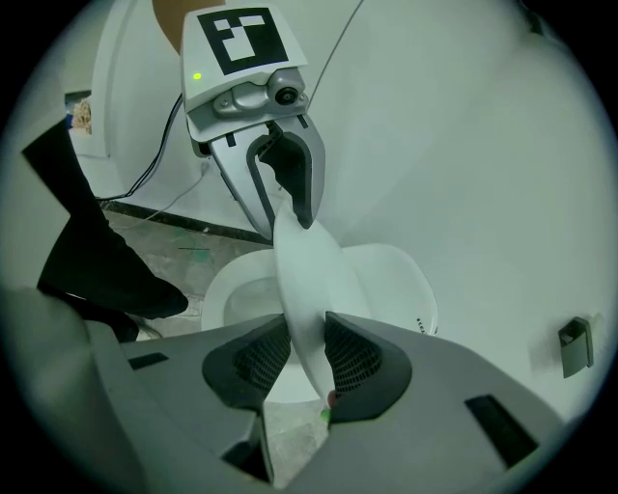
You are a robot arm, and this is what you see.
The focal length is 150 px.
[INFO] depth of the seat at <392, 281>: 16.4 inches.
[INFO] closer to camera (the spot at <369, 283> vs the spot at <388, 234>): The spot at <369, 283>.
[INFO] depth reading for the spot at <394, 261>: 17.1 inches.
[INFO] depth to the spot at <359, 263>: 19.0 inches.
[INFO] the seat at <392, 281> distance from the spot at <359, 263>: 4.8 inches.
[INFO] the spot at <271, 110> depth (from camera): 3.7 inches.
[INFO] camera depth of the spot at <435, 160>: 22.6 inches.
